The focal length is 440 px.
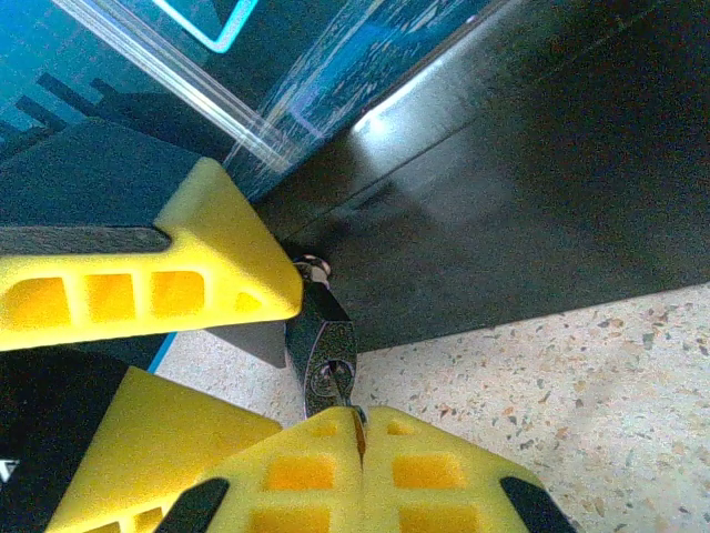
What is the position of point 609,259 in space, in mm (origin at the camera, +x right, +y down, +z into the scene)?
(61, -3, 104)

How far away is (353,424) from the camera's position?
3.22 inches

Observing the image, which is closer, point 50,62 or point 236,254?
point 236,254

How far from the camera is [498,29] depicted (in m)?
0.069

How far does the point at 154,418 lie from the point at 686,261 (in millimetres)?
152

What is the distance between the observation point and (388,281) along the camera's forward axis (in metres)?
0.139

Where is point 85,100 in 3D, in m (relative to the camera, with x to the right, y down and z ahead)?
(-0.374, -0.235, 0.593)

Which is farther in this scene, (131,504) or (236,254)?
(131,504)

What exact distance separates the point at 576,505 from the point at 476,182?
0.076 meters

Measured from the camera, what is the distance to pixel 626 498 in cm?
9.1

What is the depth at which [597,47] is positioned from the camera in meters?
0.068

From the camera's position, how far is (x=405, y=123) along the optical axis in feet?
0.287

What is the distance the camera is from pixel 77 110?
1.925 feet

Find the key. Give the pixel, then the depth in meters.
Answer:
[361, 416], 0.085 meters

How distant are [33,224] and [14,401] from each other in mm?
90

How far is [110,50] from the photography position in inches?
24.04

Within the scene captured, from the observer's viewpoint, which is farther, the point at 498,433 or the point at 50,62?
the point at 50,62

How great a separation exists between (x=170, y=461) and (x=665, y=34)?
0.149 meters
